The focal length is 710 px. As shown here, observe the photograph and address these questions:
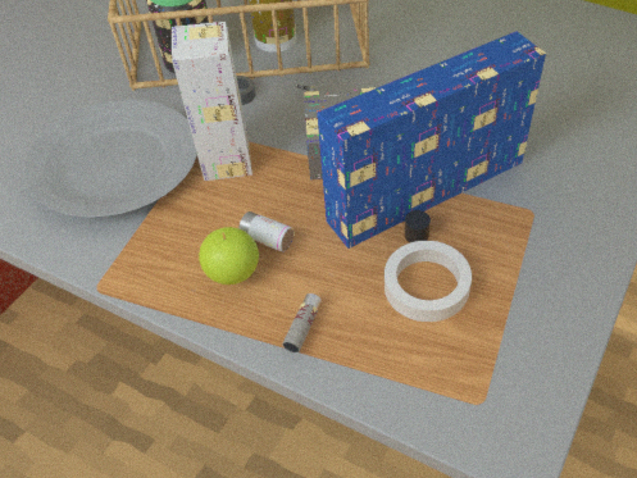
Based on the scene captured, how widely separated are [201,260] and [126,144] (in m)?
0.288

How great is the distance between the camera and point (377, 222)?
89.5 centimetres

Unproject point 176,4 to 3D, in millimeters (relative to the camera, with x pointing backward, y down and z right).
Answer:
(-1049, -335, -201)

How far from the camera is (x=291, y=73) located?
1.131 metres

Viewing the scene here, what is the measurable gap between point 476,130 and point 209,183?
1.205 ft

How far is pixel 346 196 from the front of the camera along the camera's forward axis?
0.829 metres

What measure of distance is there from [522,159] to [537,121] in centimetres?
9.9

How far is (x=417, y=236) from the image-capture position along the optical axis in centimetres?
88.8

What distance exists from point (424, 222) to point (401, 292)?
10.9 cm

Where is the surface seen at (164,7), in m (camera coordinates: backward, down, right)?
(-1.054, -0.332, -0.219)

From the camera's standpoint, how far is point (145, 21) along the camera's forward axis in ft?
3.419

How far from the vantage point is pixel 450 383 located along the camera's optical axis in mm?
771

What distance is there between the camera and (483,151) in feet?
2.994

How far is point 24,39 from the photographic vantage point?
123.2cm

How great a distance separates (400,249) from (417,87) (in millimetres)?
194

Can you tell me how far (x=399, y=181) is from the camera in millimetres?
861

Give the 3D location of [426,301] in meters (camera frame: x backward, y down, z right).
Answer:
(-0.814, 0.072, 0.124)
